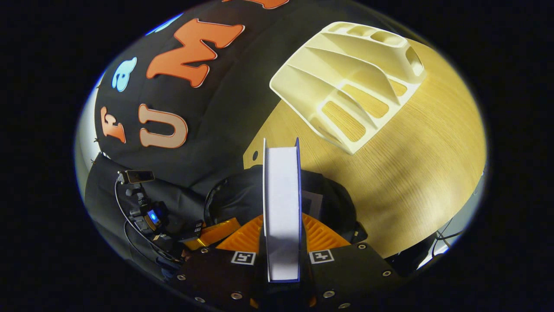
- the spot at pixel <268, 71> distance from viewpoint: 18 inches.
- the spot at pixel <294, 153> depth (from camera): 5 inches.
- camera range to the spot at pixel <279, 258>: 4 inches.
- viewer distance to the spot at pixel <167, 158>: 26 inches.
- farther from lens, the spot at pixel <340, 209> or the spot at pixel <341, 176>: The spot at pixel <341, 176>.
